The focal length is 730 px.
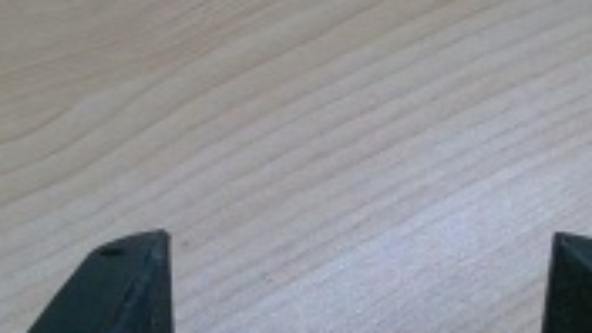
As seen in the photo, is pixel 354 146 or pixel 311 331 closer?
pixel 311 331

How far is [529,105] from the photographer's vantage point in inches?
7.72

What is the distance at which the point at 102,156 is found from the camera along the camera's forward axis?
0.598 ft

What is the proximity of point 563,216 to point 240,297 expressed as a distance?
7.9 centimetres

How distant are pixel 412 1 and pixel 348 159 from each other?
2.55 inches

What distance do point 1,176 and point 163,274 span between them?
9.9 cm

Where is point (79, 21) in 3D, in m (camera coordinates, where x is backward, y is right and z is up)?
(-0.214, -0.062, 0.041)

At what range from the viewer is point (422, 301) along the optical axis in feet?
0.518

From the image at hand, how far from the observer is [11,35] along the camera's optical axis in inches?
8.26

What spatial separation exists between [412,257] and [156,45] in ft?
0.312

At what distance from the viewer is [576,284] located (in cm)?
9.2

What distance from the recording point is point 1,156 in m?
0.182

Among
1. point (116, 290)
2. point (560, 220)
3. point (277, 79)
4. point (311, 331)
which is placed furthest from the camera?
point (277, 79)

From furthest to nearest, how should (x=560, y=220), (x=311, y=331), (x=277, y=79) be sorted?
(x=277, y=79), (x=560, y=220), (x=311, y=331)

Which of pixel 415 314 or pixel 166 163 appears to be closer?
pixel 415 314

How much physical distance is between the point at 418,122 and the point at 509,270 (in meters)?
0.048

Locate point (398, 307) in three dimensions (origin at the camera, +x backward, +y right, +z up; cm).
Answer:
(-15.7, 2.2, -3.1)

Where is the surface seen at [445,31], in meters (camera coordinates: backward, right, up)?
(-0.214, 0.043, 0.038)

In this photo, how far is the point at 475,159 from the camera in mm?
184

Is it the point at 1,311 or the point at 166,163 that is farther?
the point at 166,163

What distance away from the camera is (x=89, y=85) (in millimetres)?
198

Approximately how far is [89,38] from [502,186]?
12.0 cm

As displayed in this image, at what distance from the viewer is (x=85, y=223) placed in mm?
169
